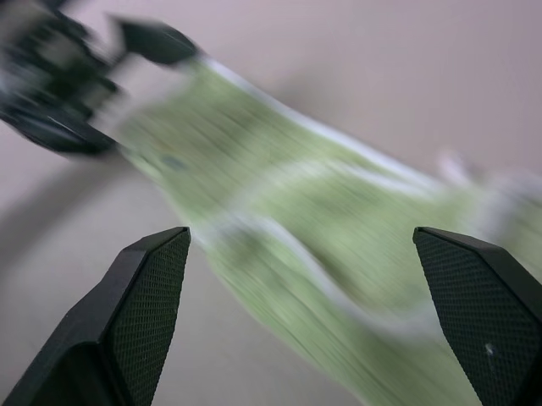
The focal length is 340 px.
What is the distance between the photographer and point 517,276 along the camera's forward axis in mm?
67

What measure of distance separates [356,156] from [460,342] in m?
0.144

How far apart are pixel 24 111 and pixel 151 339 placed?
17.1cm

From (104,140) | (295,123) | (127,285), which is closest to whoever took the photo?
(127,285)

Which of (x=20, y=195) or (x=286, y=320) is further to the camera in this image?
(x=20, y=195)

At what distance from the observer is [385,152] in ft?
0.670

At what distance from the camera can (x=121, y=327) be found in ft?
0.198

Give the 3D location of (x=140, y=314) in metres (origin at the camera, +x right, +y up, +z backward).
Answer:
(-0.026, -0.023, -0.067)

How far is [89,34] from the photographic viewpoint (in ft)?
0.708

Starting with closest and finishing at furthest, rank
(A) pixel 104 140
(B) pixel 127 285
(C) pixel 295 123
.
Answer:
(B) pixel 127 285
(A) pixel 104 140
(C) pixel 295 123

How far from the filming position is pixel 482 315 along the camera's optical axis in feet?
0.233

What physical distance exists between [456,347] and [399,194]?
0.383 feet

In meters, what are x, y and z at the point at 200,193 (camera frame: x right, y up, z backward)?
(-0.046, 0.007, -0.233)

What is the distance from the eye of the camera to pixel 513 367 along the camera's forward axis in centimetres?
6.2

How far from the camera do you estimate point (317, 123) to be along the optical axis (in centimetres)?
23.4

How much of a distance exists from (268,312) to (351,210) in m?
0.073

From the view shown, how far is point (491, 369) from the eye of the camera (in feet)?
0.223

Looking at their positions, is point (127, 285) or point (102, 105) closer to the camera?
point (127, 285)

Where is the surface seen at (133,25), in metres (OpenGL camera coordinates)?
(-0.088, 0.118, -0.219)

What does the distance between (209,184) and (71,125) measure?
93mm

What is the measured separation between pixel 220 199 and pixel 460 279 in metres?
0.166

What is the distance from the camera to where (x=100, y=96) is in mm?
223
